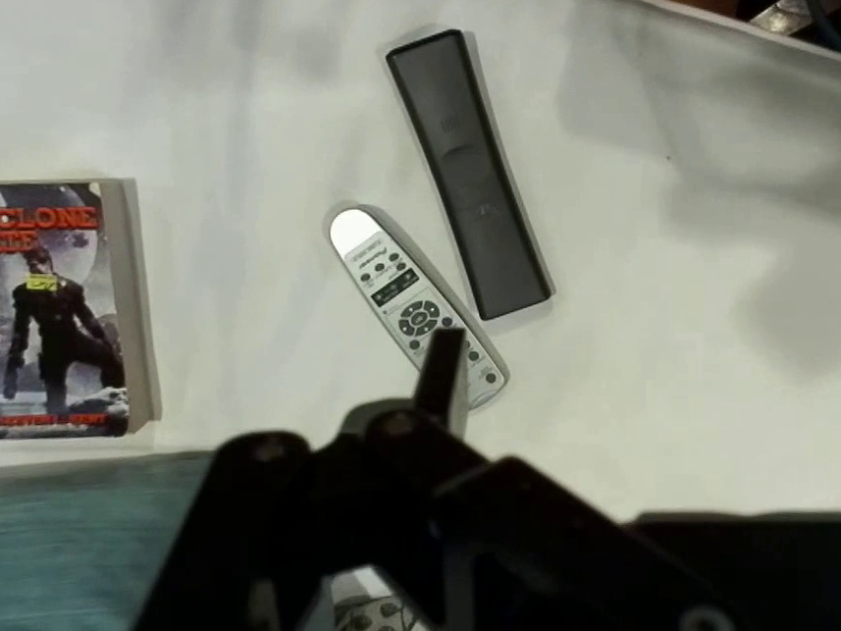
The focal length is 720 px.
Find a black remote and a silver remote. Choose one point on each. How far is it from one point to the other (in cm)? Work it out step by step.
Black remote: pixel (430, 63), depth ≈ 46.9 cm
Silver remote: pixel (412, 300), depth ≈ 50.7 cm
Difference in the image plane ≈ 15.7 cm
Depth difference = 50.7 - 46.9 = 3.8 cm
Total distance = sqrt(difference in the image plane^2 + depth difference^2) = sqrt(15.7^2 + 3.8^2) = 16.2 cm
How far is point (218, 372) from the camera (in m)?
0.513
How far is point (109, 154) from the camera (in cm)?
49.0
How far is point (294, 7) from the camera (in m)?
0.483
